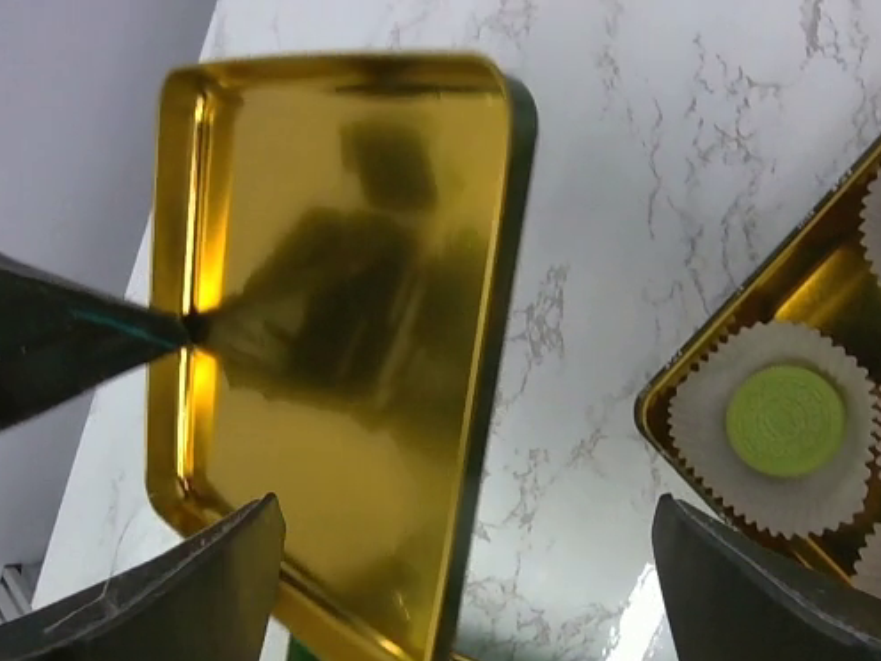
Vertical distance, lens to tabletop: 30.6 cm
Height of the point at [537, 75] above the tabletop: 0.0 cm
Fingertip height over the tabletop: 18.6 cm
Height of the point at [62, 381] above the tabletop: 19.1 cm
